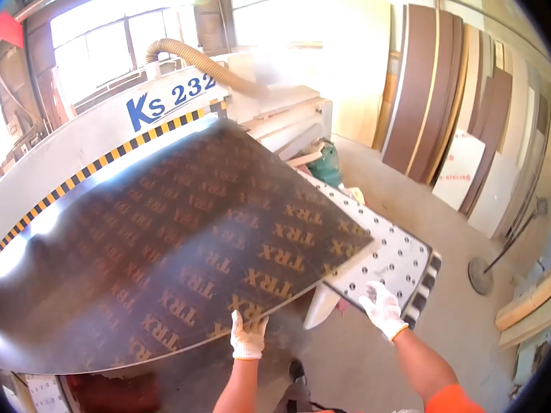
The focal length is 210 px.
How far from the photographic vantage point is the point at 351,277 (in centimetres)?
63.3

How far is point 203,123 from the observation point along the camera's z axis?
5.019 ft

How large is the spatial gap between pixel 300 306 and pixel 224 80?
1698 millimetres

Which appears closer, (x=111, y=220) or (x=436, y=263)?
(x=436, y=263)

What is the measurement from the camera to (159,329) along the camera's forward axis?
501 millimetres

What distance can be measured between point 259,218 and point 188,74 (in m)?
1.114

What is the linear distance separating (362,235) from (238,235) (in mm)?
462

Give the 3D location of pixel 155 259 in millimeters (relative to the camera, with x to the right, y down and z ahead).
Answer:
(-447, 203, 686)

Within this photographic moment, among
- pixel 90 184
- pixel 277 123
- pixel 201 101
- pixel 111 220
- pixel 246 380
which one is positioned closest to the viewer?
pixel 246 380

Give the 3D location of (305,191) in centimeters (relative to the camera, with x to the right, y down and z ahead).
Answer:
(13.0, -6.3, 91.3)

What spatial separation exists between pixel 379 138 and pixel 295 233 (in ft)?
9.471

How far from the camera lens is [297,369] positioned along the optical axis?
105.0cm

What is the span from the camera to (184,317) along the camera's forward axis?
1.766 feet

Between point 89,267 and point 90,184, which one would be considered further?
point 90,184

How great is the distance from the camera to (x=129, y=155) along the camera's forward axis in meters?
1.173

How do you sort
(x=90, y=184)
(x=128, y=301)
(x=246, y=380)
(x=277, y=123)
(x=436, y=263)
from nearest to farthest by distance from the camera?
(x=246, y=380) → (x=128, y=301) → (x=436, y=263) → (x=90, y=184) → (x=277, y=123)

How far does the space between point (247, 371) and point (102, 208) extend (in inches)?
41.25

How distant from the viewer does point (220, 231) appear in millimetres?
788

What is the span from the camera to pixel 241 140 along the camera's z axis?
1.309 m

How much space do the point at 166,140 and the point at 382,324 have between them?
5.198 feet

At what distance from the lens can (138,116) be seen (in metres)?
1.042

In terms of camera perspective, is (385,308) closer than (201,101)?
Yes

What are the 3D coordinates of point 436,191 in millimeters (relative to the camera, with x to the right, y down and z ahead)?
(2206, -177, 2257)
